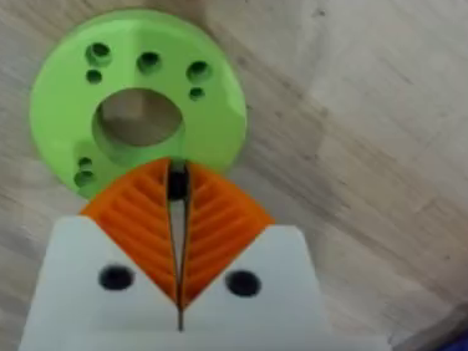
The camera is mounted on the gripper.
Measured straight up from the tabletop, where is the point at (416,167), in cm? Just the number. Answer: 0.0
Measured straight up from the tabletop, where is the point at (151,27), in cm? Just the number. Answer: 4.5
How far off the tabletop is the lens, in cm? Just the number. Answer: 19.2
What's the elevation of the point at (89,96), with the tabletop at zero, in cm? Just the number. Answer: 4.5
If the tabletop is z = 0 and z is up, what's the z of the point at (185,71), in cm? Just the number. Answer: 4.5
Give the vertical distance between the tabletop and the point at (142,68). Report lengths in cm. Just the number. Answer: 4.3
